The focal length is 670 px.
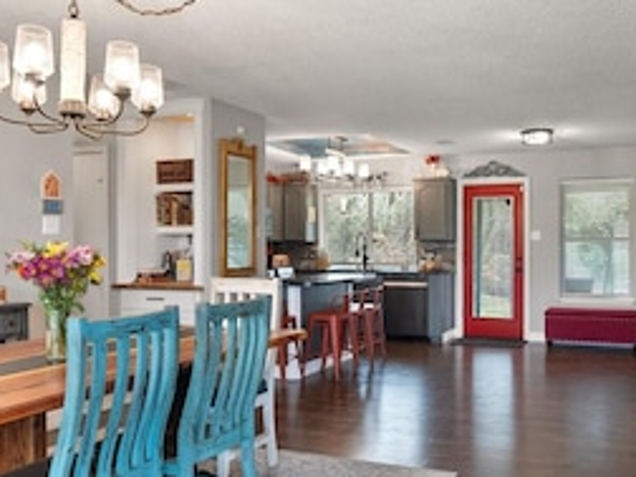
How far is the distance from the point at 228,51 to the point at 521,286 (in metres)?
5.53

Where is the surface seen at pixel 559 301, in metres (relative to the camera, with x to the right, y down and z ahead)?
(3.08, 0.80, 8.13)

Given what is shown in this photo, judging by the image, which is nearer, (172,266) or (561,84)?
(561,84)

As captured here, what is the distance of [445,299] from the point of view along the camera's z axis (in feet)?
27.6

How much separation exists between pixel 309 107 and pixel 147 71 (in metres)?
2.99

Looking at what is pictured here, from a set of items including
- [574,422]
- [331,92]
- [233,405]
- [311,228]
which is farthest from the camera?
[311,228]

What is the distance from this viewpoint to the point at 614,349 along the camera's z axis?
7398 millimetres

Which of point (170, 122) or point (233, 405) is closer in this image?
point (233, 405)

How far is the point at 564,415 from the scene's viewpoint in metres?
4.56

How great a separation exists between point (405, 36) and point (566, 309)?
16.9ft

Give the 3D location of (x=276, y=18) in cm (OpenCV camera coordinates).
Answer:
(-19, -115, 357)

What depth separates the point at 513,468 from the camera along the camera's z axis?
348 centimetres

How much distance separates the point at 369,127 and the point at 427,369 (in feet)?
8.02

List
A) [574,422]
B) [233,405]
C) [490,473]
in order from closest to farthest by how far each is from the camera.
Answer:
[233,405], [490,473], [574,422]

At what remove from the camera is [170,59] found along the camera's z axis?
4406mm

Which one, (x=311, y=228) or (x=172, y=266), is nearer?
(x=172, y=266)

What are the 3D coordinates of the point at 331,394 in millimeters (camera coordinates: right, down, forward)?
(146, 1244, 5286)

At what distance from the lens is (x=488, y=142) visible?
759 cm

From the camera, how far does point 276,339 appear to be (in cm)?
318

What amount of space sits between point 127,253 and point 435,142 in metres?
3.54

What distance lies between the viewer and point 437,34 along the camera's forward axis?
3732 millimetres

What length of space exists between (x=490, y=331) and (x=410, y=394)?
3.59 m

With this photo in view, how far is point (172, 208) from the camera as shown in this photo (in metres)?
6.08
